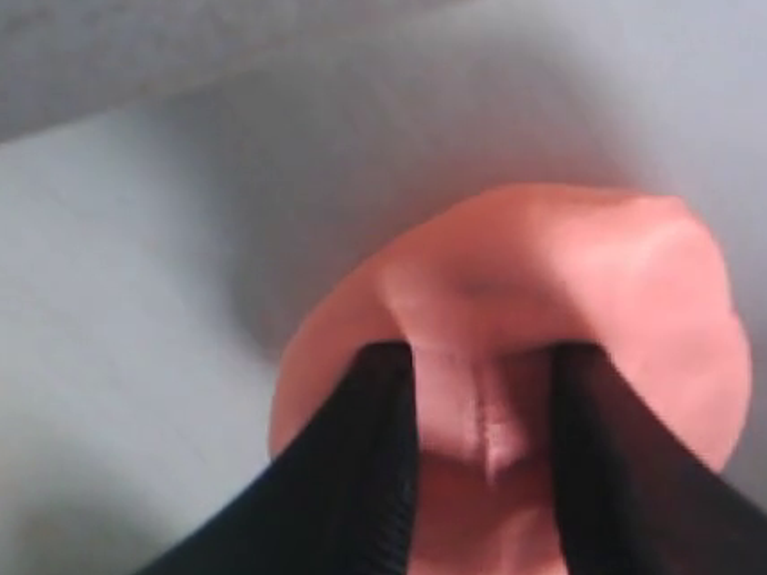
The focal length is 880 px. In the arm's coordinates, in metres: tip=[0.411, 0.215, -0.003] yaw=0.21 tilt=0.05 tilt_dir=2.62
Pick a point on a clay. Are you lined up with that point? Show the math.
Clay: pixel (624, 285)
Spot straight below the gripper: (488, 409)
Gap right in the picture ≈ 0.016 m
Gap up in the picture ≈ 0.019 m
Picture right, in the arm's axes = (cos(yaw), sin(yaw)) = (cos(0.21), sin(0.21)) = (0.978, 0.208)
Picture up, in the arm's axes = (-sin(yaw), cos(yaw)) = (-0.208, 0.978)
Move = gap right · picture right + gap up · picture up = 0.016 · (0.978, 0.208) + 0.019 · (-0.208, 0.978) = (0.012, 0.022) m
New position = tip + move = (0.411, 0.215) + (0.012, 0.022) = (0.423, 0.237) m
Length of the move = √(0.012² + 0.022²) = 0.025 m
Lined up (within 0.02 m)? 0.025 ≥ 0.02, so no
